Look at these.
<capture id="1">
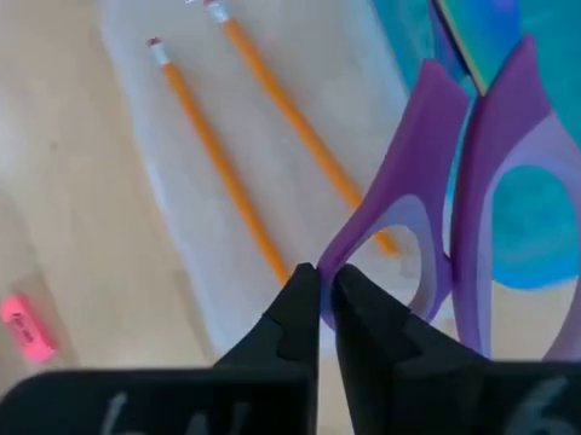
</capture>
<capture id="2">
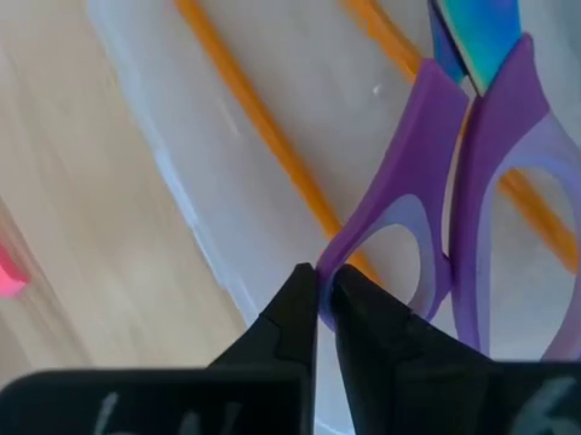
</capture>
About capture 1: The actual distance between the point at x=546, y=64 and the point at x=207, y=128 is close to 17.9 centimeters.
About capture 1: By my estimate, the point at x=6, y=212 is 27.8 centimeters from the camera.
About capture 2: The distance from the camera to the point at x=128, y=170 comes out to 16.9 centimeters.
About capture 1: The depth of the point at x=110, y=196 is 25.5 centimeters.
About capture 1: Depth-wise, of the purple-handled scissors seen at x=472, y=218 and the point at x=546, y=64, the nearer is the purple-handled scissors seen at x=472, y=218.
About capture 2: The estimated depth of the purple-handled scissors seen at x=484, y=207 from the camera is 9.2 centimeters.
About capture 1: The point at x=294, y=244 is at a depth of 22.3 centimeters.
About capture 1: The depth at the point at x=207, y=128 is 23.3 centimeters.
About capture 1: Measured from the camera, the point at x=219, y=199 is 23.3 centimeters away.
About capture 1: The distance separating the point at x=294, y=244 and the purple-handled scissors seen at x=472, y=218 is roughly 13.8 centimeters.
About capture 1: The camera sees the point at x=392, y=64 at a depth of 20.4 centimeters.
